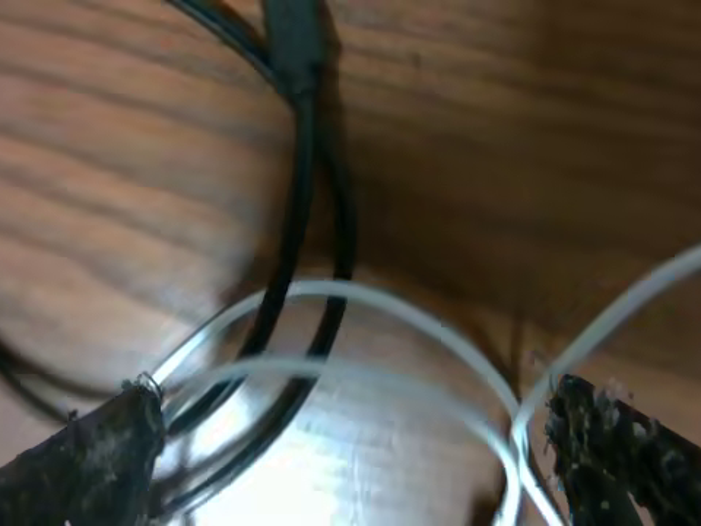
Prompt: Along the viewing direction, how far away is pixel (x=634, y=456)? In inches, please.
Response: Roughly 2.8 in from the viewpoint.

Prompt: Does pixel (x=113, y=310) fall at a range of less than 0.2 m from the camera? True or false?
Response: True.

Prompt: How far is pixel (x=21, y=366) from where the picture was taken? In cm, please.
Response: 13.0 cm or so.

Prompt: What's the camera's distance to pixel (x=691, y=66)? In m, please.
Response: It's roughly 0.112 m from the lens.

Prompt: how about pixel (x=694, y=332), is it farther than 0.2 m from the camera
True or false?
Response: False.

